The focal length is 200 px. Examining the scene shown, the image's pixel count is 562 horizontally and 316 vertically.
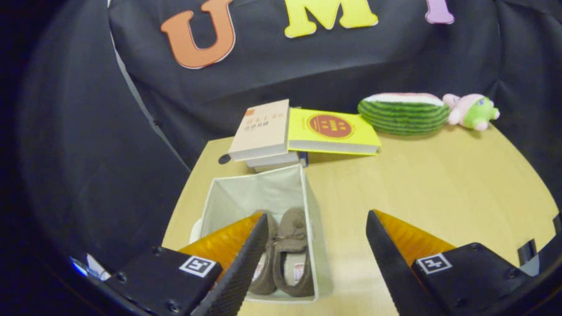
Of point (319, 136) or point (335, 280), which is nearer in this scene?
point (335, 280)

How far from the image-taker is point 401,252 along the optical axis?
8.2 cm

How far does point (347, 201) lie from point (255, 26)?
0.74 m

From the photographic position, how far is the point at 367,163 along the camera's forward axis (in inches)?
20.74

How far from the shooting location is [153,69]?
2.383 feet

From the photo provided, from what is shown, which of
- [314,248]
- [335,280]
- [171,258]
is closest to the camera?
[171,258]

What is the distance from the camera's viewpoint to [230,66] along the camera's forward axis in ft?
2.35

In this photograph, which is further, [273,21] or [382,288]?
[273,21]

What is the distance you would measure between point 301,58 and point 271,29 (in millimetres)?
177

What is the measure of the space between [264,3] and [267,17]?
0.235 ft

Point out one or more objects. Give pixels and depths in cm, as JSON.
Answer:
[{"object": "watermelon-slice plush", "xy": [403, 113], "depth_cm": 49.2}, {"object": "pale fabric storage box", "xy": [234, 197], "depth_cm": 43.0}, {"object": "wooden table", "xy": [445, 189], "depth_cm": 37.2}]

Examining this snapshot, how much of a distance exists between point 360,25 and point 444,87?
0.52m

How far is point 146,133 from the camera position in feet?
2.72

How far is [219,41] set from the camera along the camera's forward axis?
0.65m

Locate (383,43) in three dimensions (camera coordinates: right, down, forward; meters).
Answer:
(0.373, -0.500, 0.580)

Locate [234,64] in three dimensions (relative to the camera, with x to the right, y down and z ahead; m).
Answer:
(-0.197, -0.413, 0.710)

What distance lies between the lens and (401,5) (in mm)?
445

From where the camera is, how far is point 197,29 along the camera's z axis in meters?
0.61
